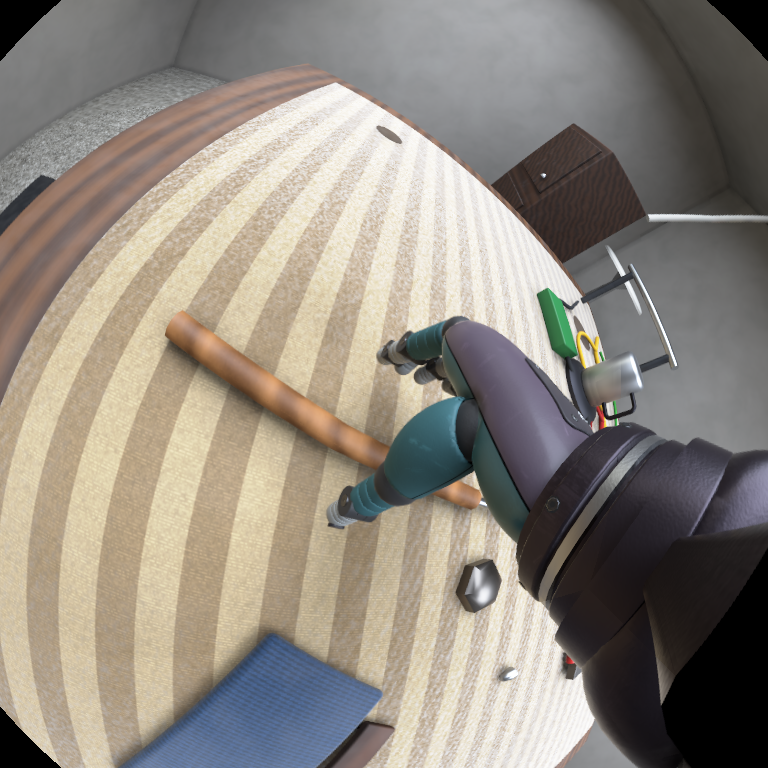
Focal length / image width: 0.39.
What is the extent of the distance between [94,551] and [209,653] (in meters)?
0.096

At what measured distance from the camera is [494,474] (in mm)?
79

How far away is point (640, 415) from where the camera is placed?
166.7 centimetres

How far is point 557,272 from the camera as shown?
2.789ft

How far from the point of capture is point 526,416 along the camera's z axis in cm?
8.0

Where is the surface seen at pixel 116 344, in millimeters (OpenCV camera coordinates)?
(-180, -27, 146)

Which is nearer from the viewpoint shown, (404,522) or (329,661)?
(329,661)

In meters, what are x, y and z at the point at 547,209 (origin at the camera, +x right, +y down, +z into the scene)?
(0.746, -0.796, 1.078)

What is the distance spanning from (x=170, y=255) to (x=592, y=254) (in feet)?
10.931

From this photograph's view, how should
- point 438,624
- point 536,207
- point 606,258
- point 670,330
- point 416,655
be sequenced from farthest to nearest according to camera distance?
point 606,258
point 670,330
point 536,207
point 438,624
point 416,655

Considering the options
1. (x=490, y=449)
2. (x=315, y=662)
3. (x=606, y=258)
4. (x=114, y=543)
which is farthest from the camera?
(x=606, y=258)

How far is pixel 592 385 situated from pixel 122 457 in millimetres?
717

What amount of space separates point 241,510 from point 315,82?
34.28 inches

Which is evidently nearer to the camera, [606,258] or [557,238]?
[557,238]

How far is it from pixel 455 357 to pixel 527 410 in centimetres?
4.2

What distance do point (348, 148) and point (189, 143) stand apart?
250mm

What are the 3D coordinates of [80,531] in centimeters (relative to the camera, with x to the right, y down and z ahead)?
(-18.1, 8.8, 9.8)

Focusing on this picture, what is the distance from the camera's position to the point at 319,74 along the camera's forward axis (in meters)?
0.497

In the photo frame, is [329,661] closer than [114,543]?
No

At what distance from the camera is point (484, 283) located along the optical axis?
45.6 centimetres

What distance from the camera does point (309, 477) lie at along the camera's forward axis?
0.664 feet

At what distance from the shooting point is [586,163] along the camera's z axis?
0.838 m

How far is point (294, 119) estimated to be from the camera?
33.4cm
